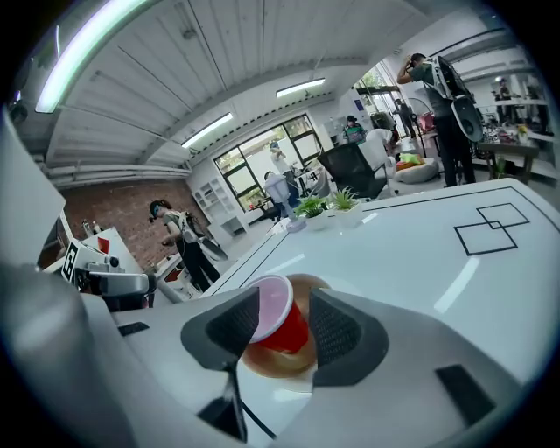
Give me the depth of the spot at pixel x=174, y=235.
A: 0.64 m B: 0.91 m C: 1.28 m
C
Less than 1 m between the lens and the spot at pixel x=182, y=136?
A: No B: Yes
A
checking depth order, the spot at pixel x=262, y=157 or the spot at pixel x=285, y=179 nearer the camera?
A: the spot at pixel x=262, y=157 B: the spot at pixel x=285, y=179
B
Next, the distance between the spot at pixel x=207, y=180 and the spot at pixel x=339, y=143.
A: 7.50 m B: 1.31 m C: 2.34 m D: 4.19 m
D
